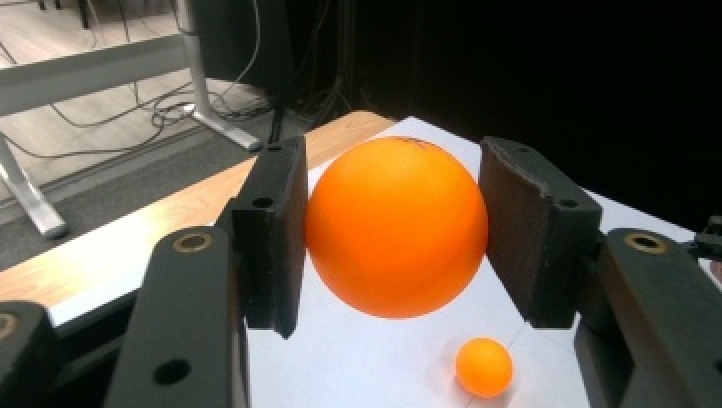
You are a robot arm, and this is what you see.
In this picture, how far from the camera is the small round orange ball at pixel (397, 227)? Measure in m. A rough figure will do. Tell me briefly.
Depth: 0.1 m.
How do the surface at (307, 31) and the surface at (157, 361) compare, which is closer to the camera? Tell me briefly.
The closer one is the surface at (157, 361).
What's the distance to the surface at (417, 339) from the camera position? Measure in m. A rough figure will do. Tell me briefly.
Estimated at 0.3 m.
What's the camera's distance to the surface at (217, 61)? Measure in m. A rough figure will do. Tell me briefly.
2.0 m from the camera.
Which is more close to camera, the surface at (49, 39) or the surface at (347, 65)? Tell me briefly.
Closer: the surface at (347, 65)
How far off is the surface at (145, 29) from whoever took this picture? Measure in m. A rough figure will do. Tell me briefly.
Its depth is about 3.1 m.
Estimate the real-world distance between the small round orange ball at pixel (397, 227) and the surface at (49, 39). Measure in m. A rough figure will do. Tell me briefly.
That's roughly 3.7 m.
